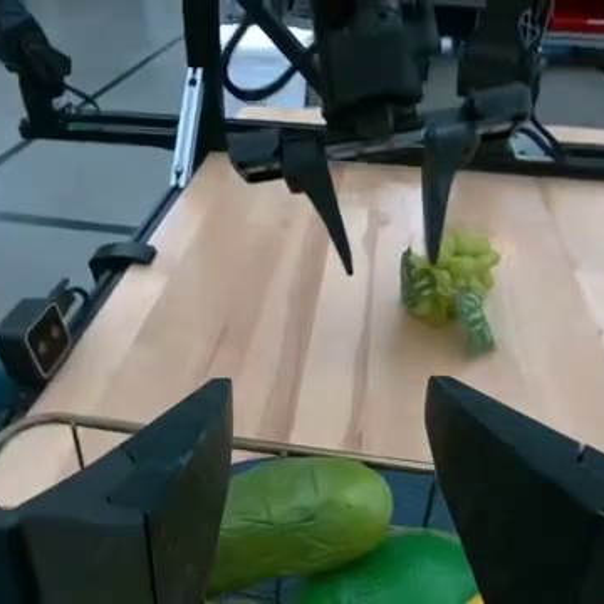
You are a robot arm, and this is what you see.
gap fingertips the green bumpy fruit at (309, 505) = 7.6 cm
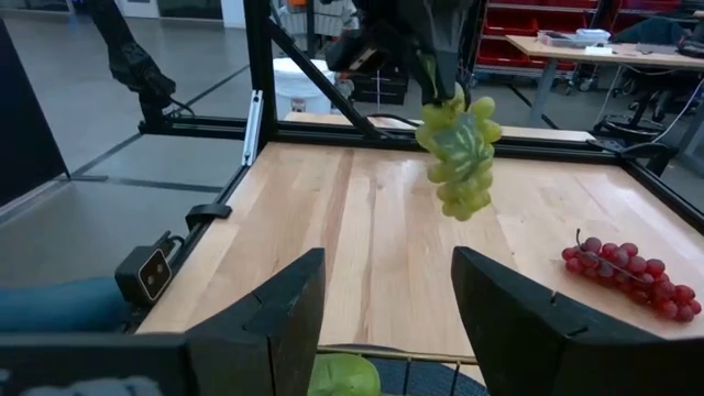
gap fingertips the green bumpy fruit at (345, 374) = 9.6 cm
